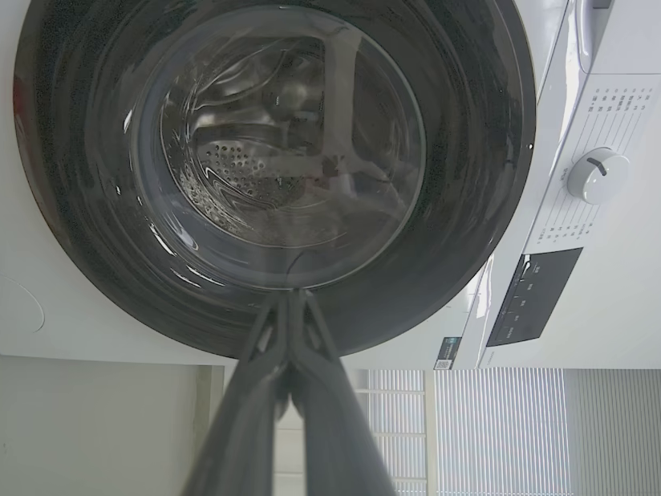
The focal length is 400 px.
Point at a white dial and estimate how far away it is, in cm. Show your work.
Pixel: (597, 179)
Opposite edges: (585, 200), (612, 150)
Size in the image = √((612 − 585)² + (200 − 150)²) = 57 px
Real size ≈ 5.8 cm
Distance = focal length × real size / size in the image = 400 × 5.8 / 57 = 40.7 cm
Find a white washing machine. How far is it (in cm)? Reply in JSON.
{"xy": [222, 151], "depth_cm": 45.6}
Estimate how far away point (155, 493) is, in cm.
131.6
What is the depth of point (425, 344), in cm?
55.9
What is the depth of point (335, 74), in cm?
39.0
